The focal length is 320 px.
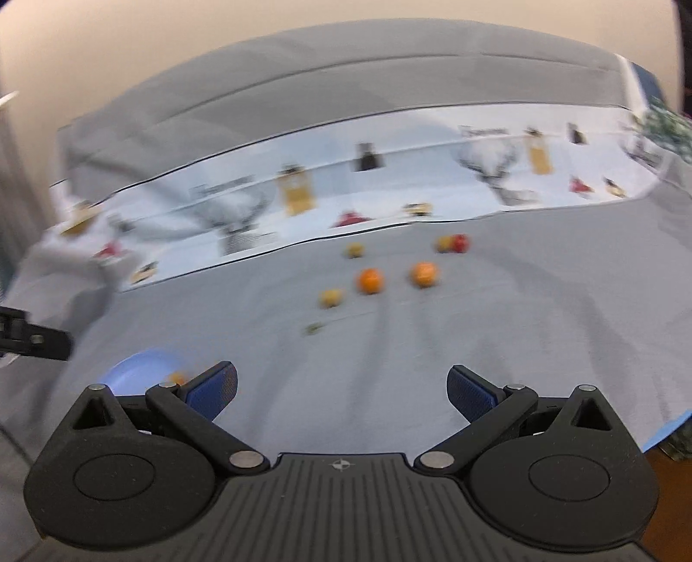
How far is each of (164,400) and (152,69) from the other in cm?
92.5

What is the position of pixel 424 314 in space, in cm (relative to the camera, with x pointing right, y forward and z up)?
(11.2, 43.8, -3.3)

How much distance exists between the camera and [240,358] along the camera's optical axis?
42.5 cm

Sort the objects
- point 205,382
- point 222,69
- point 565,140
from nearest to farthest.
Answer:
point 205,382 < point 222,69 < point 565,140

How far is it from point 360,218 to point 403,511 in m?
0.65

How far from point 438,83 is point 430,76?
0.02 m

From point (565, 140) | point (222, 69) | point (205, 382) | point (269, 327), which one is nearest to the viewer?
point (205, 382)

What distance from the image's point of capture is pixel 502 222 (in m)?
0.59

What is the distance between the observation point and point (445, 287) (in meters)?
0.47

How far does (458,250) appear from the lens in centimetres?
53.4

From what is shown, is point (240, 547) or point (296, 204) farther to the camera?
point (296, 204)

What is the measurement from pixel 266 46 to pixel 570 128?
800 millimetres

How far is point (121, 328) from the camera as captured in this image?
49.8 centimetres

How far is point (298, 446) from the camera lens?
1.026 ft

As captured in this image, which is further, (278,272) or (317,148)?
(317,148)

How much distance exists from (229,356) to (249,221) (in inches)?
14.23

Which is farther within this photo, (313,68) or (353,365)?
(313,68)

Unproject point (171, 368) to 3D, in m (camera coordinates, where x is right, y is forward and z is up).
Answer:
(-0.243, 0.404, -0.110)

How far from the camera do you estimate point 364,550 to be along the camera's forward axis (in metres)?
0.04

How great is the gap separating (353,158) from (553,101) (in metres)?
0.58

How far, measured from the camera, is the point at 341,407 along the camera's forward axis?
0.35m

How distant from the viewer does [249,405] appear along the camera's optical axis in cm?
36.2

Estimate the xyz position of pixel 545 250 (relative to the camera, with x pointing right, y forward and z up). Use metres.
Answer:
(0.363, 0.498, 0.071)
